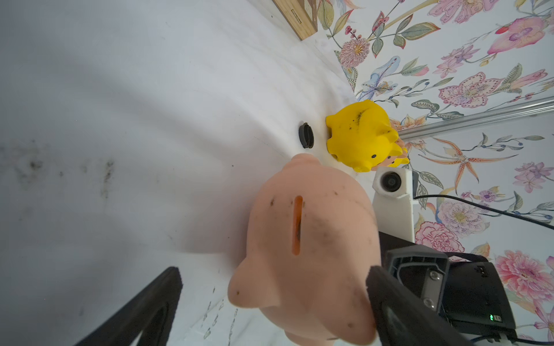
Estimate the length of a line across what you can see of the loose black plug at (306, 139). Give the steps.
Actual span ≈ 3.4 cm
Opposite edges: (304, 123), (308, 148)
Apparent span = √((308 − 304)² + (148 − 123)²) = 25 px
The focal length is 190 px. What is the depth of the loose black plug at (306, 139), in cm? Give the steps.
Distance = focal length × actual span / apparent span = 190 × 3.4 / 25 = 25.8 cm
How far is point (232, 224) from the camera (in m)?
0.16
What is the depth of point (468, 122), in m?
0.72
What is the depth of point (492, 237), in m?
0.61
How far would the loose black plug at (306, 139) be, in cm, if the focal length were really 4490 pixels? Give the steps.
Distance = focal length × actual span / apparent span = 4490 × 3.4 / 25 = 610.6 cm
